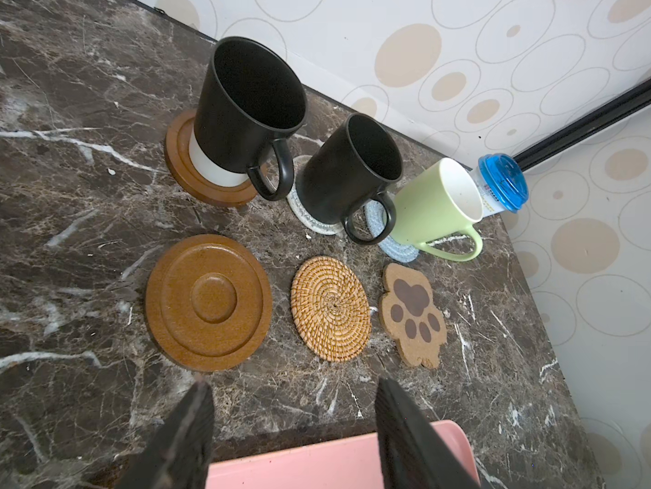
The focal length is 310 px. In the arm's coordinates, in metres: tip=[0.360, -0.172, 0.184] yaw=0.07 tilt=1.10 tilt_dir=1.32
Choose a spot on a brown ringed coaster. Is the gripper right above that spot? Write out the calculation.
Brown ringed coaster: at (207, 301)
Where the gripper would land: (160, 416)
Error right in the image ≈ 0.020 m
Error up in the image ≈ 0.080 m
Image right, in the arm's axes = (cos(yaw), sin(yaw)) = (cos(0.07), sin(0.07)) = (0.998, 0.070)
Image up, in the arm's axes = (-sin(yaw), cos(yaw)) = (-0.070, 0.998)
Move = error right × image right + error up × image up = 0.020 × (0.998, 0.070) + 0.080 × (-0.070, 0.998) = (0.014, 0.081) m
Target = tip + move = (0.360, -0.172) + (0.014, 0.081) = (0.374, -0.091) m
Length of the move = √(0.014² + 0.081²) = 0.082 m
Lined up (within 0.02 m)? 0.082 ≥ 0.02, so no
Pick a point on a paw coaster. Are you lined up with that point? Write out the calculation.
Paw coaster: at (413, 315)
Where the gripper would land: (160, 416)
Error right in the image ≈ 0.284 m
Error up in the image ≈ 0.105 m
Image right, in the arm's axes = (cos(yaw), sin(yaw)) = (cos(0.07), sin(0.07)) = (0.998, 0.070)
Image up, in the arm's axes = (-sin(yaw), cos(yaw)) = (-0.070, 0.998)
Move = error right × image right + error up × image up = 0.284 × (0.998, 0.070) + 0.105 × (-0.070, 0.998) = (0.276, 0.125) m
Target = tip + move = (0.360, -0.172) + (0.276, 0.125) = (0.636, -0.047) m
Length of the move = √(0.276² + 0.125²) = 0.303 m
Lined up (within 0.02 m)? 0.303 ≥ 0.02, so no
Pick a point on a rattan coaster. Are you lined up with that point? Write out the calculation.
Rattan coaster: at (331, 308)
Where the gripper would land: (160, 416)
Error right in the image ≈ 0.154 m
Error up in the image ≈ 0.094 m
Image right, in the arm's axes = (cos(yaw), sin(yaw)) = (cos(0.07), sin(0.07)) = (0.998, 0.070)
Image up, in the arm's axes = (-sin(yaw), cos(yaw)) = (-0.070, 0.998)
Move = error right × image right + error up × image up = 0.154 × (0.998, 0.070) + 0.094 × (-0.070, 0.998) = (0.147, 0.105) m
Target = tip + move = (0.360, -0.172) + (0.147, 0.105) = (0.507, -0.067) m
Length of the move = √(0.147² + 0.105²) = 0.181 m
Lined up (within 0.02 m)? 0.181 ≥ 0.02, so no
